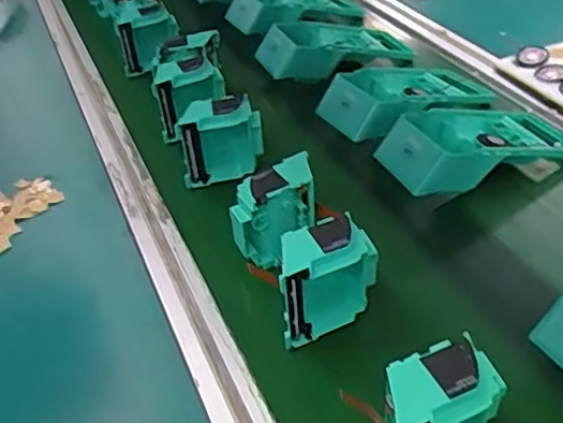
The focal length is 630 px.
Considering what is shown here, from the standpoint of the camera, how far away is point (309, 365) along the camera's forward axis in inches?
17.50

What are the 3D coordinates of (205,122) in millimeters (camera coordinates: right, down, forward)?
(-70, -81, 574)

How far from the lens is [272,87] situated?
2.472 ft

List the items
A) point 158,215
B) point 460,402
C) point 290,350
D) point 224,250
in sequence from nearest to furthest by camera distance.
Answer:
point 460,402 → point 290,350 → point 158,215 → point 224,250

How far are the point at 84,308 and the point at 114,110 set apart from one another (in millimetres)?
293

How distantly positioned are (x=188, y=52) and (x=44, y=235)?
263 millimetres

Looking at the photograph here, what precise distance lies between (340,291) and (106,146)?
13.12 inches

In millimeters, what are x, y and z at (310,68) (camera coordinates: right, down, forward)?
(34, -170, 743)

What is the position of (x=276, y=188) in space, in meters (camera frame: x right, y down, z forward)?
(-0.004, -0.018, 0.484)

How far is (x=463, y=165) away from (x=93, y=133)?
39.2cm

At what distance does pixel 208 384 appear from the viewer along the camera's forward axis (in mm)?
427

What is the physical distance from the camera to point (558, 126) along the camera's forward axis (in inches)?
24.76

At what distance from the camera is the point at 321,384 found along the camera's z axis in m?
0.435

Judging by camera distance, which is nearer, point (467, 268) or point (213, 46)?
point (467, 268)

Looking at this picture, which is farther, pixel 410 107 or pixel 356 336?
pixel 410 107

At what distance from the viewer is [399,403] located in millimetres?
332

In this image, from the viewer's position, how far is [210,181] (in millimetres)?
620

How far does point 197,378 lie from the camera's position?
429 millimetres

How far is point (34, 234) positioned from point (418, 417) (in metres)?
0.400

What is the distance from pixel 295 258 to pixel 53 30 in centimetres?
68.8

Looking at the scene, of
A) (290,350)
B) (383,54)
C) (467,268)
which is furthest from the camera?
(383,54)

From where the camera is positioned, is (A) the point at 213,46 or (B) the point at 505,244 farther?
(A) the point at 213,46

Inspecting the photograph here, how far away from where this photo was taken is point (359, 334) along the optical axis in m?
0.454
